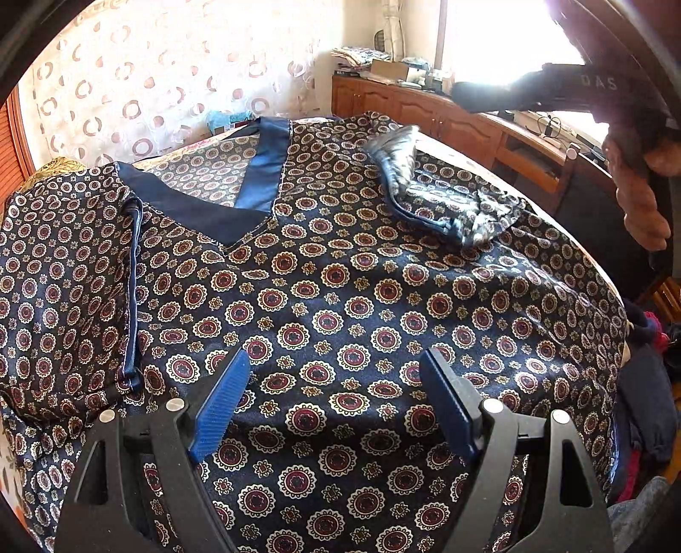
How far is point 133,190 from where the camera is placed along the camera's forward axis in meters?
0.200

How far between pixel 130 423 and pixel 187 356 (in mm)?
57

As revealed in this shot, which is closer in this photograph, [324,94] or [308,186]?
[308,186]

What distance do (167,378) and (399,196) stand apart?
20.4 centimetres

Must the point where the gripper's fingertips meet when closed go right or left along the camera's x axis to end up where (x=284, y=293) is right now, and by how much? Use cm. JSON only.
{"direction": "left", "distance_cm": 2.7}

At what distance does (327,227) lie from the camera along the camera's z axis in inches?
7.06

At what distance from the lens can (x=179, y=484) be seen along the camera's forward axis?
3.9 centimetres

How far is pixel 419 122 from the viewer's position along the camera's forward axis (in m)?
1.260

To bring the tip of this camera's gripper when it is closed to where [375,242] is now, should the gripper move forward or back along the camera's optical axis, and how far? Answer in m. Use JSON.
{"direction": "forward", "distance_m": 0.044}

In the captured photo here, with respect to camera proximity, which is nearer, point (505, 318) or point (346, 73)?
point (505, 318)

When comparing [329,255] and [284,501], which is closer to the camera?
[284,501]

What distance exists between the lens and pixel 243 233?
172mm

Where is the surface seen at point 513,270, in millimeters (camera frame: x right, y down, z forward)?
(125, -11, 153)

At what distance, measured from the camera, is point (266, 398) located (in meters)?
0.106

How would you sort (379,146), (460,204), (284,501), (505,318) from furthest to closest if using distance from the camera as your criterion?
1. (379,146)
2. (460,204)
3. (505,318)
4. (284,501)

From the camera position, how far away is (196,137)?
148.9 centimetres

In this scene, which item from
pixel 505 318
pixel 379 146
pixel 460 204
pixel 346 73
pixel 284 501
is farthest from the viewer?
pixel 346 73

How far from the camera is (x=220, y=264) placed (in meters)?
0.154

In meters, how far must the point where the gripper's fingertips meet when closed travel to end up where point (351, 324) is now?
0.018

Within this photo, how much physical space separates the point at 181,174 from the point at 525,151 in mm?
1300

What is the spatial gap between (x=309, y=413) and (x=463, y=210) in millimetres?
187

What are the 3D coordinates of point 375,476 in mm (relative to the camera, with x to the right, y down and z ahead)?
(17, 80, 88)

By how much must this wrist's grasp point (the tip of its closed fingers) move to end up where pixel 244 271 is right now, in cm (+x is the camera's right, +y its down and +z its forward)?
(-5.4, -4.4, 2.2)

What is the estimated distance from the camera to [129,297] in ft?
0.407

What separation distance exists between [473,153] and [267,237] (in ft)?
4.395

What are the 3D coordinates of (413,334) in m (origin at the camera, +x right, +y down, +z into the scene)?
(0.042, 0.026, 0.134)

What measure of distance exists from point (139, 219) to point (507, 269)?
286 millimetres
